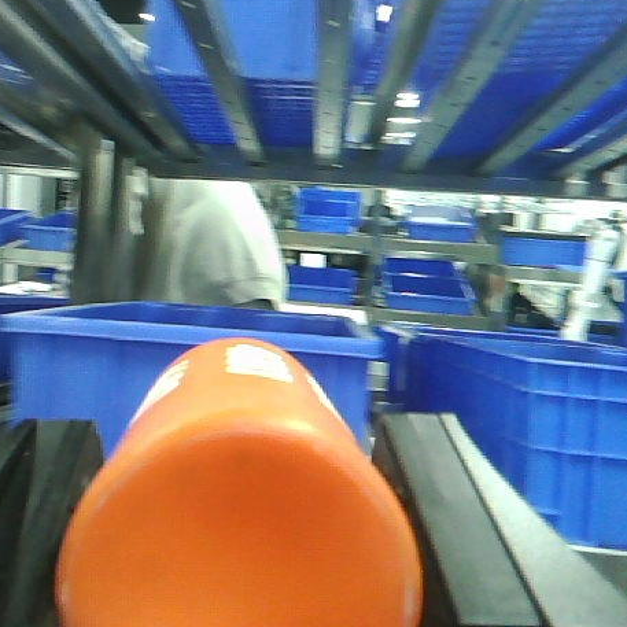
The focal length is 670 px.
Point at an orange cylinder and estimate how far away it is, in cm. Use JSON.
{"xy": [242, 505], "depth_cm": 8.4}
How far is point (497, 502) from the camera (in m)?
0.091
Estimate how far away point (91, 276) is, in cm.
124.7
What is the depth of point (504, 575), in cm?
7.7
